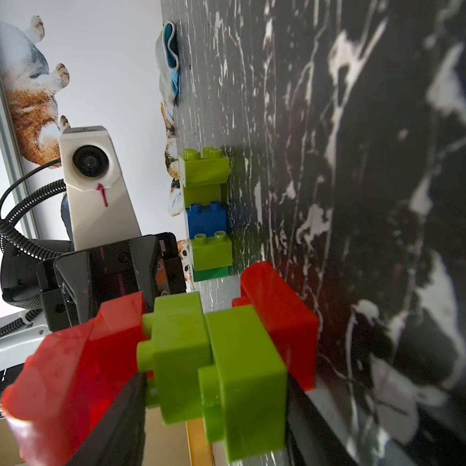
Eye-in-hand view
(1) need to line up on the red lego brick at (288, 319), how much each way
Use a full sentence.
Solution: To face the red lego brick at (288, 319) head-on, the hand should translate 0.024 m right and 0.026 m up.
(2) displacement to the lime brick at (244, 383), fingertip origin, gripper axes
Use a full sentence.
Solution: From the current fingertip position, the lime brick at (244, 383) is reached by moving 0.007 m right, 0.025 m up and 0.017 m back.
